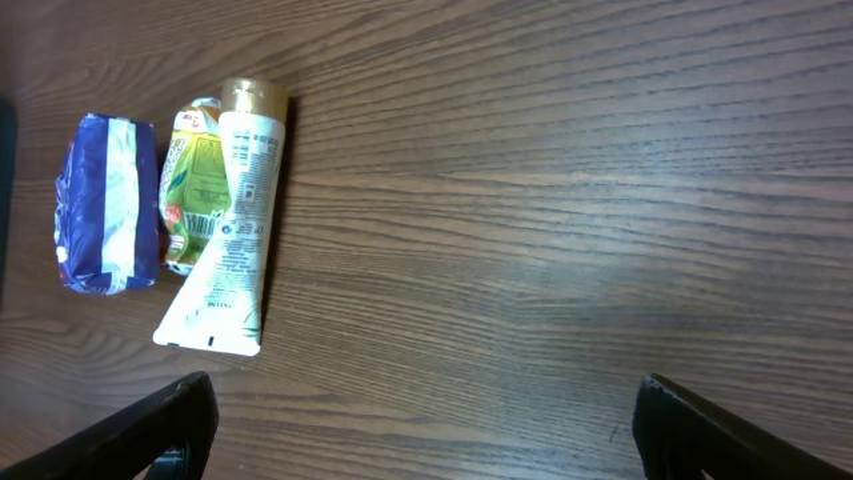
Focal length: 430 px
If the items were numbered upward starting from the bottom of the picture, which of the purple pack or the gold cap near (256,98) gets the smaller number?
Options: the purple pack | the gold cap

the purple pack

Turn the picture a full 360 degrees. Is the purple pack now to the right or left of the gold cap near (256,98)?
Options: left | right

left

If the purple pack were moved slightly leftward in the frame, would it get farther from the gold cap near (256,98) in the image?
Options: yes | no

yes

